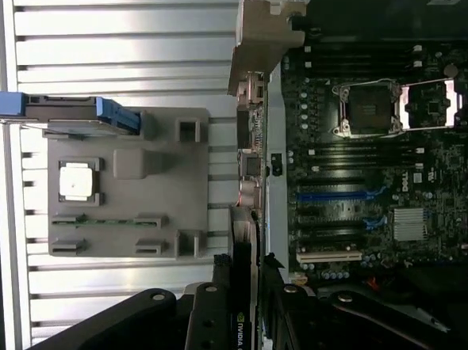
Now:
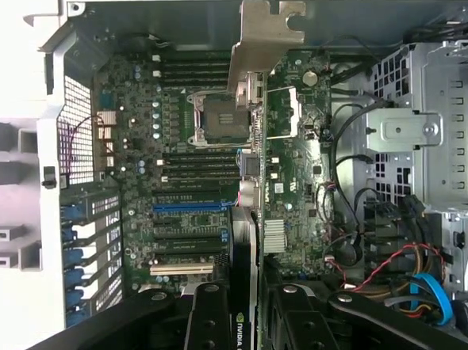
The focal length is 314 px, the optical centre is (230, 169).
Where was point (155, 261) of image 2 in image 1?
[302, 249]
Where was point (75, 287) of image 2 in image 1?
hidden
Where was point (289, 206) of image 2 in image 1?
[430, 195]
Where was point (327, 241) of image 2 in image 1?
[464, 229]
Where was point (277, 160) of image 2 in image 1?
[422, 150]
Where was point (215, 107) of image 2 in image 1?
[359, 98]
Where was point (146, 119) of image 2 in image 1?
[292, 109]
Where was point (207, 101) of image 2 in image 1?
[351, 93]
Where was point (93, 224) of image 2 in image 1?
hidden
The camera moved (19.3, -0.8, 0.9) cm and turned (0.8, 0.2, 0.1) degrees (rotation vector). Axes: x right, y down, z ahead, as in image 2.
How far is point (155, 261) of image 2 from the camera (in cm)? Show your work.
Same point in image 1: (302, 249)
Lens distortion: small
Corrected for the turn = (302, 249) rotated by (-0.8, -0.2, -0.1) degrees = (301, 253)
Shift in x = 301 − 155 = 146 px
Pixels from centre = 301 − 230 = 71 px
Depth = (focal length × move right − pixels from centre × move ahead) ÷ shift = (314 × 19.3 − 71 × 0.9) ÷ 146 = (6060.2 − 63.9) ÷ 146 = 5996.3 ÷ 146 = 41.1 cm
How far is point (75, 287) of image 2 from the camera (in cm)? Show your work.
Same point in image 1: hidden, so can't triangulate
Depth ≈ 30.4 cm
